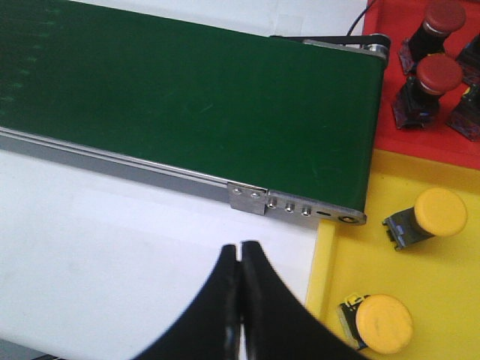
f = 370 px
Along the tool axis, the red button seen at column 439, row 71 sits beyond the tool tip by 24 cm.
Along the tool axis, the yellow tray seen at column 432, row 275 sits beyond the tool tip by 18 cm.
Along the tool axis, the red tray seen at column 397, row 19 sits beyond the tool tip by 38 cm.
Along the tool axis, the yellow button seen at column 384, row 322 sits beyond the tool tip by 10 cm.
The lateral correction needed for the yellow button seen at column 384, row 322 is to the right.
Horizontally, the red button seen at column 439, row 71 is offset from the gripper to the right.
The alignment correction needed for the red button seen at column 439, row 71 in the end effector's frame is 17 cm right and 4 cm up.
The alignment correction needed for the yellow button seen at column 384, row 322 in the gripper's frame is 10 cm right and 11 cm down.
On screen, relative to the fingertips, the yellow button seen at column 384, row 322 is lower.
